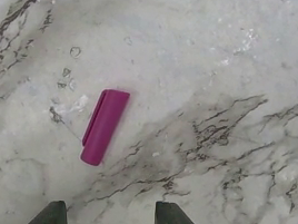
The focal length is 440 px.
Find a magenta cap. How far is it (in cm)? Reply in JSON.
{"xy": [104, 126], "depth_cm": 22.7}
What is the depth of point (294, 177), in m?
0.224
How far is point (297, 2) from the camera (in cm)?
21.2
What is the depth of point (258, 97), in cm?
22.1
